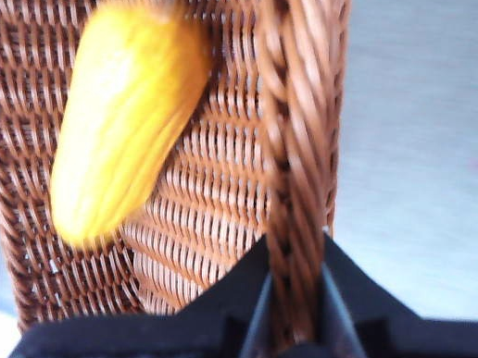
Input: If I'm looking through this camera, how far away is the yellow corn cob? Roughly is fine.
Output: Roughly 7 in.
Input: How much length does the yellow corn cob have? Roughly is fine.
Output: Roughly 4 in.
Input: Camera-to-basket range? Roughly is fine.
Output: Roughly 7 in.
